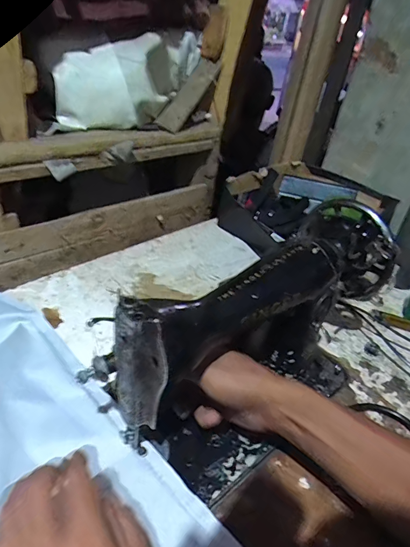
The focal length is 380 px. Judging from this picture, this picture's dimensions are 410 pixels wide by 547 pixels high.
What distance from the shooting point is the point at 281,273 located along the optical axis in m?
0.39

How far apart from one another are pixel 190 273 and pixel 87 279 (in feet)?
0.56

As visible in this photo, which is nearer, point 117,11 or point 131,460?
point 131,460

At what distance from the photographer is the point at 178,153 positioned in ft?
2.71

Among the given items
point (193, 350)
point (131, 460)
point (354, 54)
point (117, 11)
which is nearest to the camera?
point (193, 350)

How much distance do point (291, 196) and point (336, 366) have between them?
0.46 m

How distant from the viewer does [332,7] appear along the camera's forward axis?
0.82 metres

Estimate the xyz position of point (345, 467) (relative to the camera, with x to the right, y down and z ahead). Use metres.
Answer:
(0.126, 0.174, 0.342)

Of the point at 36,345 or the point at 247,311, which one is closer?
the point at 247,311

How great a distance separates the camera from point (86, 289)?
597mm

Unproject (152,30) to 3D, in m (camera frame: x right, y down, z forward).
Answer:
(-0.105, -0.483, 0.756)

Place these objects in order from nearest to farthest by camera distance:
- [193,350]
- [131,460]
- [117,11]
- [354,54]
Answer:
1. [193,350]
2. [131,460]
3. [117,11]
4. [354,54]

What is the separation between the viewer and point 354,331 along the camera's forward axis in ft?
1.91

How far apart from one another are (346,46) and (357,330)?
0.70 metres

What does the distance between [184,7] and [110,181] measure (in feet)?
1.27

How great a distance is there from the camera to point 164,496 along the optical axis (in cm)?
36.2

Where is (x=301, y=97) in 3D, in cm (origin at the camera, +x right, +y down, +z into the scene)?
(23.5, -42.7, 92.5)

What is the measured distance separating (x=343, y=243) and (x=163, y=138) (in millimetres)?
486

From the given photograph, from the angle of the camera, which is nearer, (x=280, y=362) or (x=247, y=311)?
(x=247, y=311)

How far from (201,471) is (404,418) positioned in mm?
251

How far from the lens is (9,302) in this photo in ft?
1.78

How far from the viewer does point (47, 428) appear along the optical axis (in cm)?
39.8

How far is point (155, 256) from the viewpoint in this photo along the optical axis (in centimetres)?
69.0
